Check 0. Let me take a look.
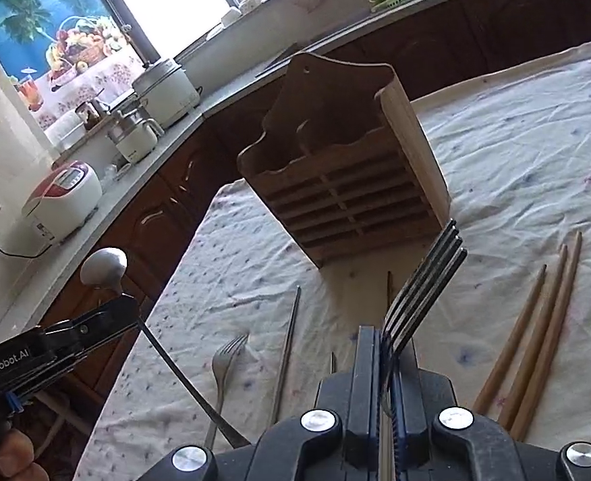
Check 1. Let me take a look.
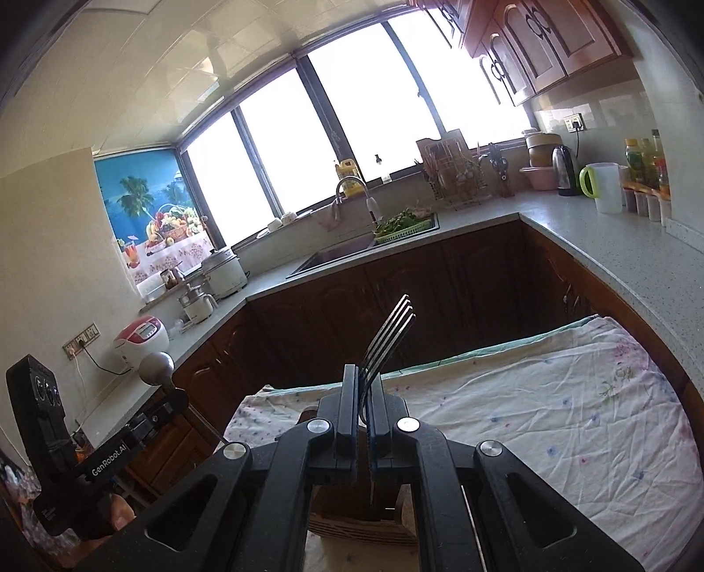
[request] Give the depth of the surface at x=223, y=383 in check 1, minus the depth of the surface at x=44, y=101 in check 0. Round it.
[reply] -0.55 metres
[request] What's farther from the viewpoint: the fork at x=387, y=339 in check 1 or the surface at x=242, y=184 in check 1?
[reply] the surface at x=242, y=184 in check 1
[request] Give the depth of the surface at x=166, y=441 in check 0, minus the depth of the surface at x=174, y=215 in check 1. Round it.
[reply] -1.39 metres
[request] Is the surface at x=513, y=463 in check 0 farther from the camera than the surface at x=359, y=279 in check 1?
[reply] no
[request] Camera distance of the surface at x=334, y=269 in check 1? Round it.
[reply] about 1.23 metres
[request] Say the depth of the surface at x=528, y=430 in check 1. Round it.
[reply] about 0.26 metres
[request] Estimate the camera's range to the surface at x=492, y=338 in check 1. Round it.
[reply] about 1.20 metres
